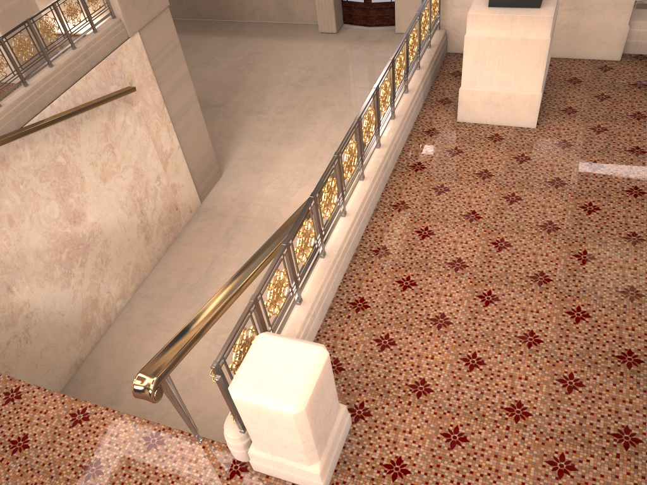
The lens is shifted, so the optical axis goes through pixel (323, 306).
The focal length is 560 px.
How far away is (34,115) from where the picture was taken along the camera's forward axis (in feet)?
20.6

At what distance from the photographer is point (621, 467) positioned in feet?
9.60

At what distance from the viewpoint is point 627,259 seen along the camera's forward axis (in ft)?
12.6

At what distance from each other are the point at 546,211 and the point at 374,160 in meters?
1.40

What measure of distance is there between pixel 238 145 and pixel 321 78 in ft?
9.13

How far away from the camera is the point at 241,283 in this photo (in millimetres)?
3361

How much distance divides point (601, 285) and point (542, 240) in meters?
0.55

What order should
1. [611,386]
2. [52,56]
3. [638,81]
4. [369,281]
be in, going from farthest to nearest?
[52,56] > [638,81] > [369,281] > [611,386]

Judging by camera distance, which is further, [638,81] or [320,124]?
[320,124]

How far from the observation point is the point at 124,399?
23.8ft

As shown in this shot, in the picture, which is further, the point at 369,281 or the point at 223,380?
the point at 369,281

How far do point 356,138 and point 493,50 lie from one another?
1.59m

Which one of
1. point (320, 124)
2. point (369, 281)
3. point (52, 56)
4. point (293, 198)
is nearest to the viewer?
point (369, 281)

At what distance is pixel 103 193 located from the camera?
748 cm

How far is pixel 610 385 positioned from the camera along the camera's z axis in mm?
3241

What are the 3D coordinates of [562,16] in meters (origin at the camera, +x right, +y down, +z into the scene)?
(2.33, -2.83, 5.43)

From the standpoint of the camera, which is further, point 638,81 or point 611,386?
point 638,81

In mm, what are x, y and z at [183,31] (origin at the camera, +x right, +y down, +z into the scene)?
(-3706, -7290, 14743)

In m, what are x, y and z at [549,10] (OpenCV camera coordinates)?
(1.76, -2.31, 4.34)

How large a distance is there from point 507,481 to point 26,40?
655cm

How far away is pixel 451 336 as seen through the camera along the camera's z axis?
3.60m

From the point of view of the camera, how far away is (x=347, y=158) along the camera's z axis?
3.93 metres

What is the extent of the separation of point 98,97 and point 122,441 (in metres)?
5.33
